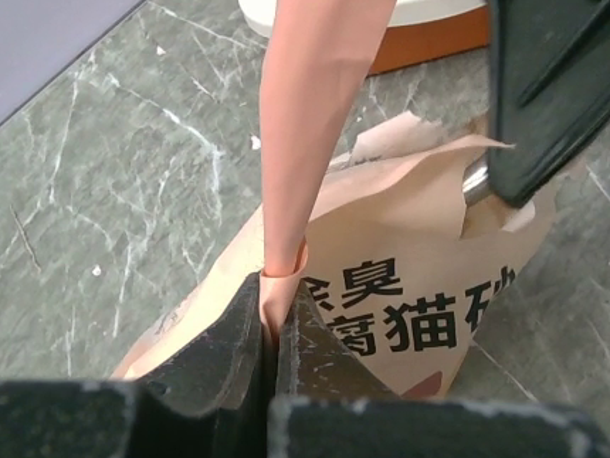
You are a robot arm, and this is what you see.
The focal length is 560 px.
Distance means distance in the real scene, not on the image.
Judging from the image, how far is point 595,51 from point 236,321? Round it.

0.17 meters

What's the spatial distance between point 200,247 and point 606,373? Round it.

0.30 meters

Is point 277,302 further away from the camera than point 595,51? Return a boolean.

False

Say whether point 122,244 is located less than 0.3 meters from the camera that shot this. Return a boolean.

False

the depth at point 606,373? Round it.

0.31 meters

